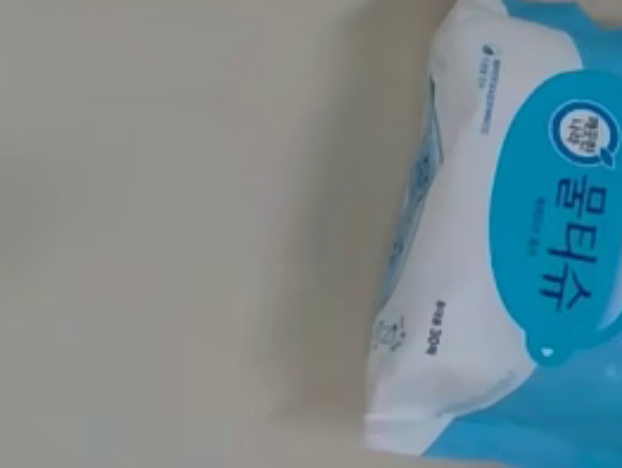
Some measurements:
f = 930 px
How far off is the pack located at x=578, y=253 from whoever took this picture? 0.245 m.
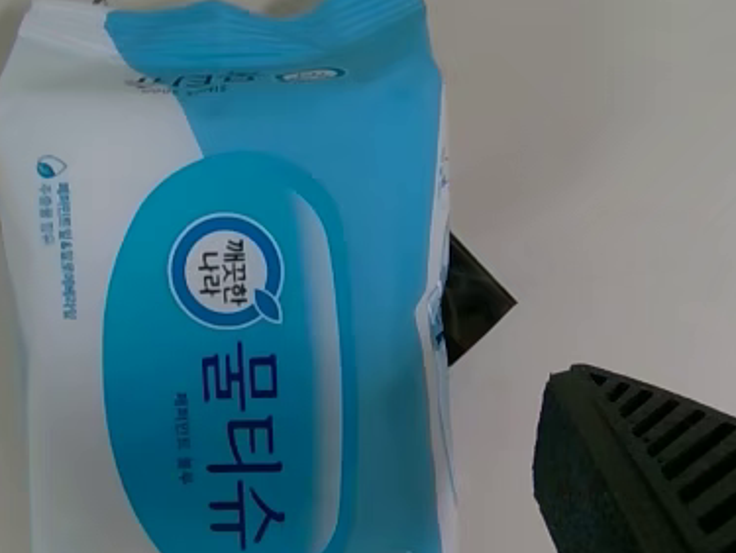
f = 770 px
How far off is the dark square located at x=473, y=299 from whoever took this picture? 0.181 m.
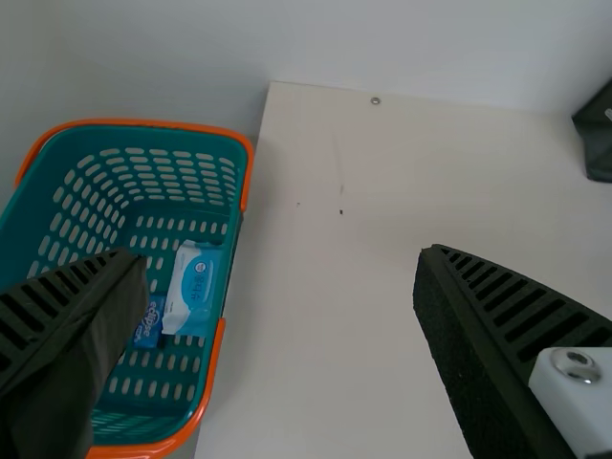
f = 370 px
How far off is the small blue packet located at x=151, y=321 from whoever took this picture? 0.537 m.
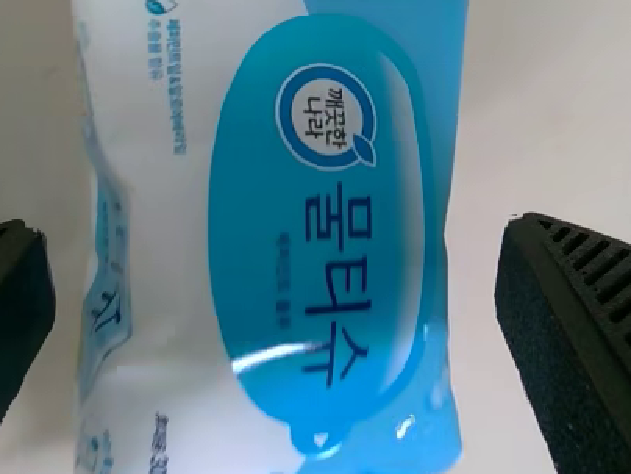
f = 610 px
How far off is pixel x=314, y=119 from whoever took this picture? 0.102 m.
